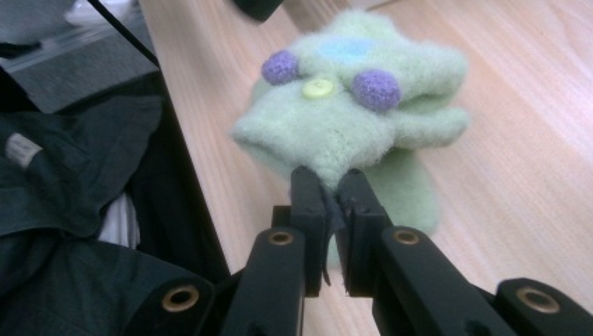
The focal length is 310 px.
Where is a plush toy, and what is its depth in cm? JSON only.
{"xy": [354, 88], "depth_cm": 9.1}
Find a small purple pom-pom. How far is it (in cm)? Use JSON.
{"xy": [375, 87], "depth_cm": 8.7}
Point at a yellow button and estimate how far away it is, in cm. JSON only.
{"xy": [318, 87], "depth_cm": 9.4}
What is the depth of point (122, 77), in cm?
106.2
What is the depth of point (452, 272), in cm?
5.7
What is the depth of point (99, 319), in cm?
21.4
